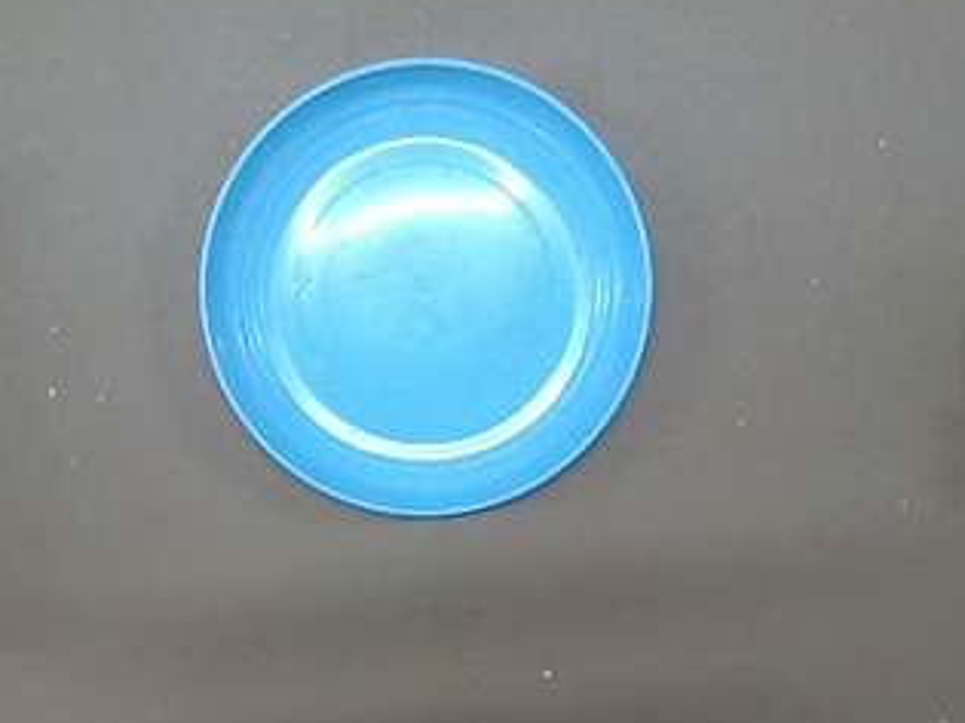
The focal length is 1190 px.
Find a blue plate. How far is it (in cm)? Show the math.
Position in the image: (430, 252)
Endpoints: (266, 447), (587, 126)
Apparent span = √((587 − 266)² + (447 − 126)²) = 454 px
Real span ≈ 19.9 cm
Depth = focal length × real span / apparent span = 1190 × 19.9 / 454 = 52.2 cm
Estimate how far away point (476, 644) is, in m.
0.574
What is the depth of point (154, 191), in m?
0.544
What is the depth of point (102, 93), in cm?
53.7
